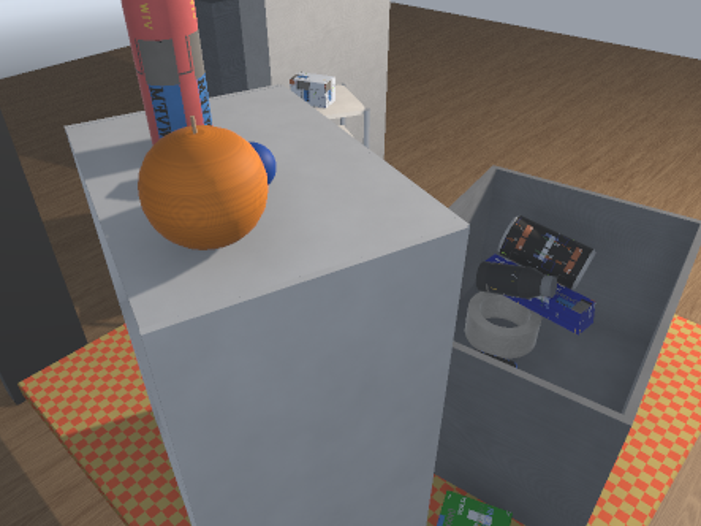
Say the depth of the bottle located at (515, 281). Answer in cm. Round it. 84 cm
Which is at less depth: the can located at (165, 49) or the spot at pixel (602, 352)? the can located at (165, 49)
How far from the camera would you say the spot at pixel (668, 265) is in cm? Round it. 84 cm
Please determine whether the spot at pixel (178, 102) is closer to the camera than the spot at pixel (496, 279). yes
